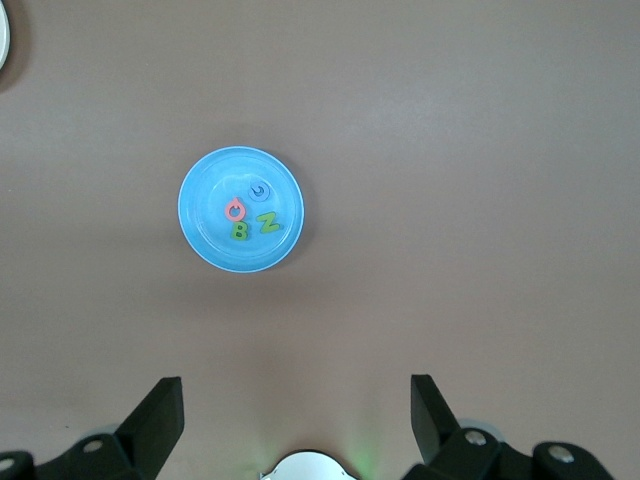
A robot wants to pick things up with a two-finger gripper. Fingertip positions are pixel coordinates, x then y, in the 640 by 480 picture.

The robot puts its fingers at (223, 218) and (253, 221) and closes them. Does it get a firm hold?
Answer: Yes

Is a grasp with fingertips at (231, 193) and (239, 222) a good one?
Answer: No

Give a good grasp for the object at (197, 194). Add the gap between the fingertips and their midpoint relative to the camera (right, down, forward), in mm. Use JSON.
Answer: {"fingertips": [[214, 210], [257, 208]], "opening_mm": 72, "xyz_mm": [-139, -52, 625]}

